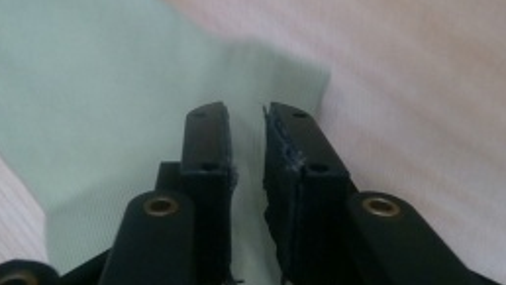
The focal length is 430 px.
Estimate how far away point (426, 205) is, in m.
0.119
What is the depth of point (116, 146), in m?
0.132
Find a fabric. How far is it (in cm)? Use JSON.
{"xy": [73, 63], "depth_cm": 14.7}
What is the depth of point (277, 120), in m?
0.096
